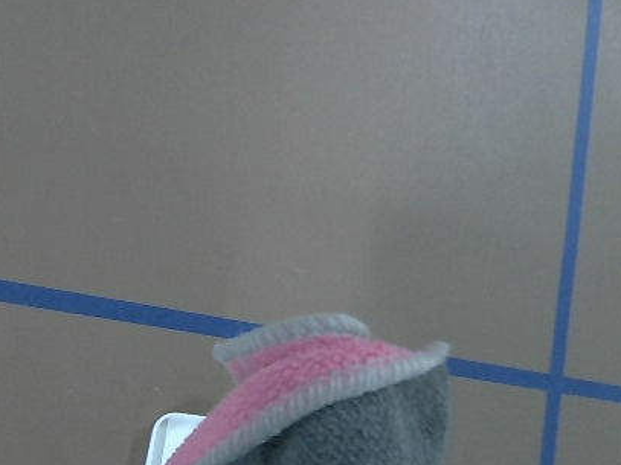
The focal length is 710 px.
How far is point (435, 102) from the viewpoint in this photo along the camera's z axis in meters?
0.41

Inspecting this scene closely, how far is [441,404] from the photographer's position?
171 millimetres

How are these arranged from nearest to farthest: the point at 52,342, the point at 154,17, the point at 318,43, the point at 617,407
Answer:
the point at 52,342 < the point at 154,17 < the point at 318,43 < the point at 617,407

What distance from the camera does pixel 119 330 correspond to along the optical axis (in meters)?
0.34

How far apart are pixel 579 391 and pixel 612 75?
203 mm

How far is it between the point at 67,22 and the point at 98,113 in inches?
1.82

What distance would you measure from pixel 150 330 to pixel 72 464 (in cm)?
7.1

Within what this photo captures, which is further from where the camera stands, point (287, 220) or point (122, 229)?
point (287, 220)

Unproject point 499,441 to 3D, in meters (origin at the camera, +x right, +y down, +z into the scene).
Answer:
(0.108, 0.120, 0.400)

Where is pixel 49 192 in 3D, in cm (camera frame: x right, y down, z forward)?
(-12.3, -1.9, 33.8)

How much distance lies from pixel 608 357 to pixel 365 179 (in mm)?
190

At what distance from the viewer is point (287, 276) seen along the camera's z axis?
0.37m

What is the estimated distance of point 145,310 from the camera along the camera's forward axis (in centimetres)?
34.4

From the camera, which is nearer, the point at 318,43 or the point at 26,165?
the point at 26,165

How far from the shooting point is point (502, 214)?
16.56 inches

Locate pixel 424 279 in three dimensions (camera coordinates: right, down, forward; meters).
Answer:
(0.064, 0.027, 0.398)

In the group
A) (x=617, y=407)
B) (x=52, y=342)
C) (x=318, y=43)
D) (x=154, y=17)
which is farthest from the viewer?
(x=617, y=407)

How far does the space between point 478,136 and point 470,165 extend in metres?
0.02

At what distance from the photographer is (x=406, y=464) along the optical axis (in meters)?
0.16

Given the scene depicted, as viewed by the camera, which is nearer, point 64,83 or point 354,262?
point 64,83

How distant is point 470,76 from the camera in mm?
426

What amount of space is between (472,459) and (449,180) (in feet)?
0.52

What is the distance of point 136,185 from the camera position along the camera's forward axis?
1.153ft
